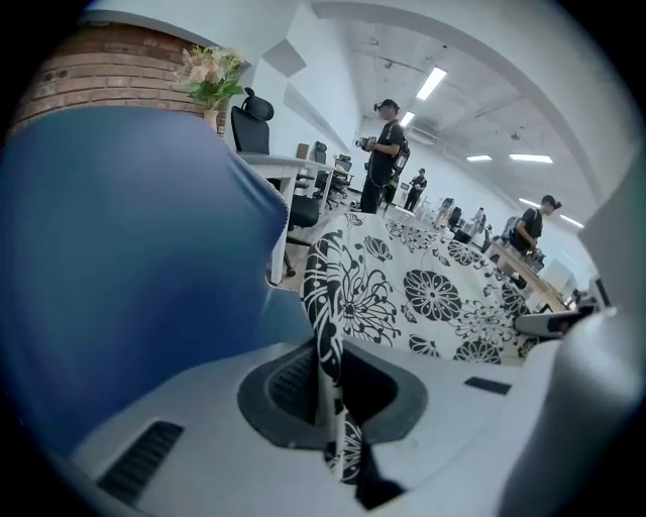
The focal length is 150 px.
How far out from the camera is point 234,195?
0.210 metres

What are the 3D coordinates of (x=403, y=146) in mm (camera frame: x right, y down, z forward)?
(900, -1339, 1423)

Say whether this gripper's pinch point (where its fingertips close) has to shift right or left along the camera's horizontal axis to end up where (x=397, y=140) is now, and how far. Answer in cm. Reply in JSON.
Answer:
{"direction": "right", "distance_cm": 79.0}

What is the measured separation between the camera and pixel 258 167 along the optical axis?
0.371 metres

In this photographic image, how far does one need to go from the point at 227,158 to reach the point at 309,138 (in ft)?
8.657

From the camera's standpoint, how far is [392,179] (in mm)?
1637

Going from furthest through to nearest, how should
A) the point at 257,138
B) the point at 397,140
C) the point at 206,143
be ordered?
the point at 397,140
the point at 257,138
the point at 206,143

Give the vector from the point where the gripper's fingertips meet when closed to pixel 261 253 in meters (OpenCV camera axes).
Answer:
(-0.140, -0.068, 0.189)

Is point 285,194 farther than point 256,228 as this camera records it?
Yes

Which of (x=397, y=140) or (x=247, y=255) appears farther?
(x=397, y=140)

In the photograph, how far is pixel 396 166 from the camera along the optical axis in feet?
4.985

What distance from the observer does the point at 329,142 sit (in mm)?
3014

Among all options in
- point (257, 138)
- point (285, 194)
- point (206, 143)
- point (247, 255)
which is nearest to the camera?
point (206, 143)

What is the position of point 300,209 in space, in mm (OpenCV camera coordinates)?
(-164, -325, 922)

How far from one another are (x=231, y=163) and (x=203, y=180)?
5.9 centimetres

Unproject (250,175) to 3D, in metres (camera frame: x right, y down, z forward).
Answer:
(-0.132, -0.151, 0.230)

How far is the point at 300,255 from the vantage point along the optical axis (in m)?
1.308

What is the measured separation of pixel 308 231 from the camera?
1.769m

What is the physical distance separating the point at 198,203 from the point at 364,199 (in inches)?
75.55

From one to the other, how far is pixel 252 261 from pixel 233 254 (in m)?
0.049

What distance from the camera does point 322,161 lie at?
2.647 m

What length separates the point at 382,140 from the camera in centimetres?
143.1

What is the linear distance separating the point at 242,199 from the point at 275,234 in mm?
110

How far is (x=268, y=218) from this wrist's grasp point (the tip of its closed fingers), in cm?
25.6

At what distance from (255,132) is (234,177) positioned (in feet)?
3.216

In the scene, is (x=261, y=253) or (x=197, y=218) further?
(x=261, y=253)
